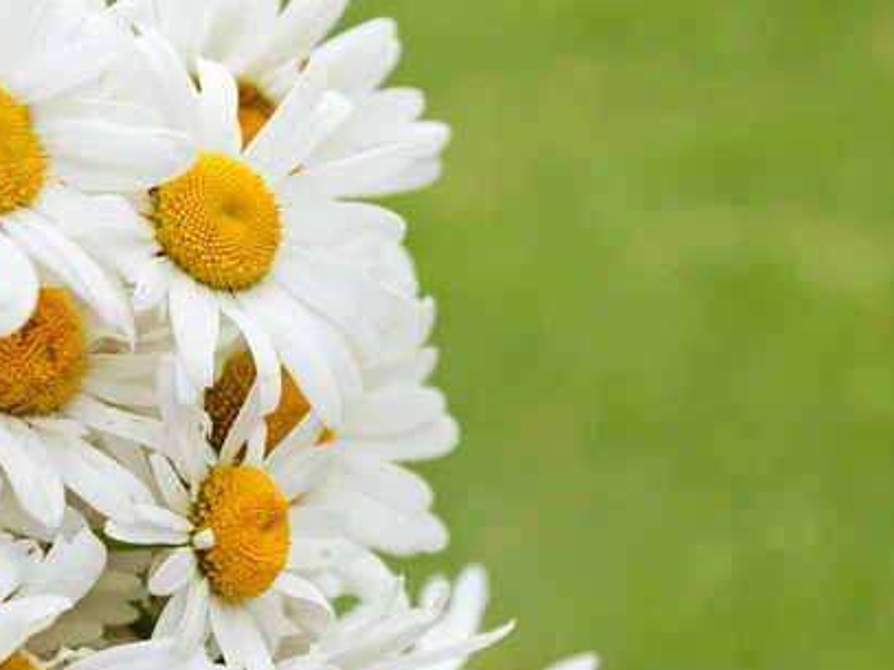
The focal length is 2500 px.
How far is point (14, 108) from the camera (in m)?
0.32
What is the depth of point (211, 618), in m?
0.34
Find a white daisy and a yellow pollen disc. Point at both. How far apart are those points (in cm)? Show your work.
White daisy: at (253, 233), depth ≈ 33.9 cm
Yellow pollen disc: at (18, 361), depth ≈ 32.2 cm
Difference across the image ≈ 3.4 cm
Depth difference = 33.9 − 32.2 = 1.7 cm
Total distance = √(difference across the image² + depth difference²) = √(3.4² + 1.7²) = 3.8 cm
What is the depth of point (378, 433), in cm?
37.6
